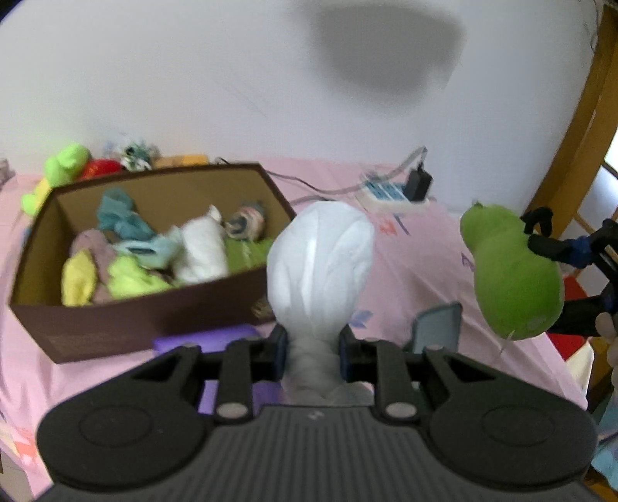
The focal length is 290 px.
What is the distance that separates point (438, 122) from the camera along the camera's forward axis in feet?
2.43

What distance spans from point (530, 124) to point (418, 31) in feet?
2.37

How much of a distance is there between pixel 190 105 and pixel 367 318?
541mm

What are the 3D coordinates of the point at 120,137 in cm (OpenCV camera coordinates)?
(-40.4, -24.4, 44.7)

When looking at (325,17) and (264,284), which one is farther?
(325,17)

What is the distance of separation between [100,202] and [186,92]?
12.42 inches

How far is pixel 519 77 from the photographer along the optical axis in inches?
26.71

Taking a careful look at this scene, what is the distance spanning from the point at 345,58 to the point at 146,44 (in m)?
0.44

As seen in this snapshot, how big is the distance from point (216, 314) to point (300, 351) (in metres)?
0.17

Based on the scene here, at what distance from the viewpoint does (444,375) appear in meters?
0.07

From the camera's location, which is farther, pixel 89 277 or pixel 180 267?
pixel 180 267

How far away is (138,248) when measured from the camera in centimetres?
25.8

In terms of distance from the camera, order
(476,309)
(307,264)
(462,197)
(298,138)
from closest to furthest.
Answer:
(307,264)
(476,309)
(298,138)
(462,197)

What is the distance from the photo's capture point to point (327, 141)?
26.98 inches

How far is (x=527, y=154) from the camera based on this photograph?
0.98m

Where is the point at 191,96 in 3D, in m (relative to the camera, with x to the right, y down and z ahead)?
(-0.265, -0.334, 0.492)

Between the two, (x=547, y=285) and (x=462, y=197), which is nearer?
(x=547, y=285)

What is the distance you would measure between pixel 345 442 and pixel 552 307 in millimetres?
198

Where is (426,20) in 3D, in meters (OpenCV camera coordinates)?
(0.273, -0.594, 0.499)

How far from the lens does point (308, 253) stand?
0.12m

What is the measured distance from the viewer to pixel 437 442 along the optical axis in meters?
0.05

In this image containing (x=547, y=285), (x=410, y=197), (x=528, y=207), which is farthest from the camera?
(x=528, y=207)

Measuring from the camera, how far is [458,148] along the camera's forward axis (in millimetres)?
840
